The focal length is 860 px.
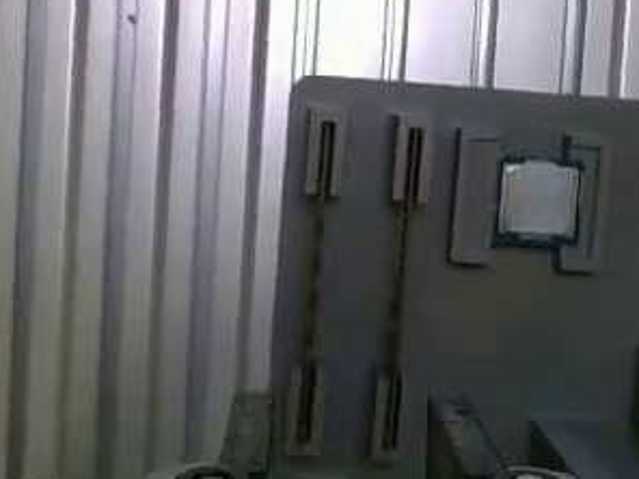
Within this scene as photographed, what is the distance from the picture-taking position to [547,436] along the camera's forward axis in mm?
369

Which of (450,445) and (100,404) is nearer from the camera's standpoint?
(450,445)

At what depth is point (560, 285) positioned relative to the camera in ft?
1.237

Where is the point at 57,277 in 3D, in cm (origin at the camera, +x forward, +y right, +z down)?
(37.8, -11.6, 1.7)

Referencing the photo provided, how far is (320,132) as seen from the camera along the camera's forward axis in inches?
13.68

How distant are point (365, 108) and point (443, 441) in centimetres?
23.9

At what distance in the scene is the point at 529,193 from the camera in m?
0.360

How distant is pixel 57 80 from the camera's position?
1.198ft

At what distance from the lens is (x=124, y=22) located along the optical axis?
0.365 meters

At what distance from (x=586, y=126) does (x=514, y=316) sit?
88 millimetres

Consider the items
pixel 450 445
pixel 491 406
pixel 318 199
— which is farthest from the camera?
pixel 491 406

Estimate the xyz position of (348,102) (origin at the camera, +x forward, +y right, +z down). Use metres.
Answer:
(0.363, 0.012, -0.059)

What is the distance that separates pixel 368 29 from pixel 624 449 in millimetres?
217

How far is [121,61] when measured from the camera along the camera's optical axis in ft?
1.204

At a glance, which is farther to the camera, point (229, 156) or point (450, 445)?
point (229, 156)

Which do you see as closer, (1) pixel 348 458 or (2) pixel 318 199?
(2) pixel 318 199

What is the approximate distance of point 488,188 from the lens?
1.182 feet

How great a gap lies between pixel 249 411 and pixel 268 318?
23.2 centimetres

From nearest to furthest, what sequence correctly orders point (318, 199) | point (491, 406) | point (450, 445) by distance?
point (450, 445), point (318, 199), point (491, 406)

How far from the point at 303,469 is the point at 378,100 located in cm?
16.5

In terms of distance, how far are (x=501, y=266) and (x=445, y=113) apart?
0.071 meters

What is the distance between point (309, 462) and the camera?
1.263 ft

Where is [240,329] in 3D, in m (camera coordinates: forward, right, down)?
(0.384, -0.035, 0.039)
